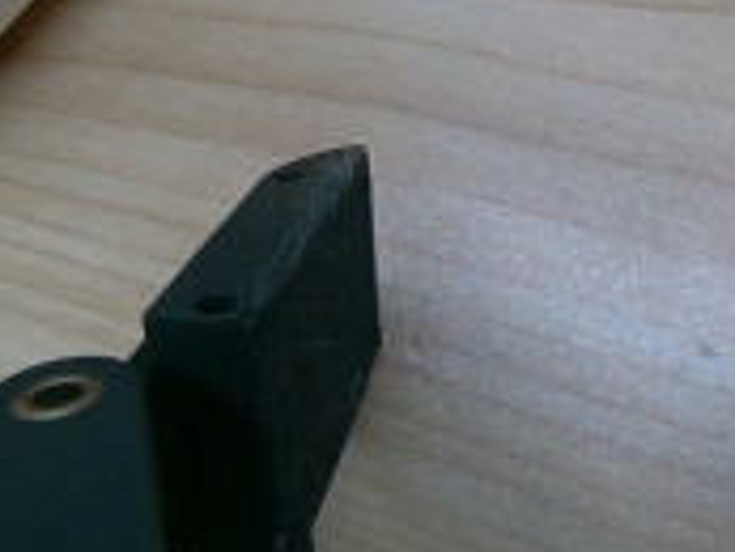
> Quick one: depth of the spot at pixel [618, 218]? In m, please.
0.110 m
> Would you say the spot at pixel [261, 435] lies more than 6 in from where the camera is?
nope
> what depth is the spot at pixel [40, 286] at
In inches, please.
4.7 in
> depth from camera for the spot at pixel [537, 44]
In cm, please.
12.2 cm
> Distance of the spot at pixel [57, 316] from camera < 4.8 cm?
nope
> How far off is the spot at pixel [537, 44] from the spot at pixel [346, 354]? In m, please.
0.057 m
